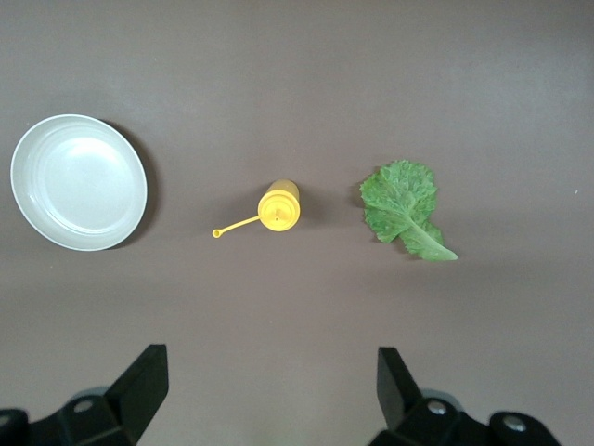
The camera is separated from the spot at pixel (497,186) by 53.9 cm.
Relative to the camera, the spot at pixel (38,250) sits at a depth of 56.6 cm.
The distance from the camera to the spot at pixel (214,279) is 57.4 cm.
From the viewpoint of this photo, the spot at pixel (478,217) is 55.0 cm away.
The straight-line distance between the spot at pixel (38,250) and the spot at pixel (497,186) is 72.3 cm.
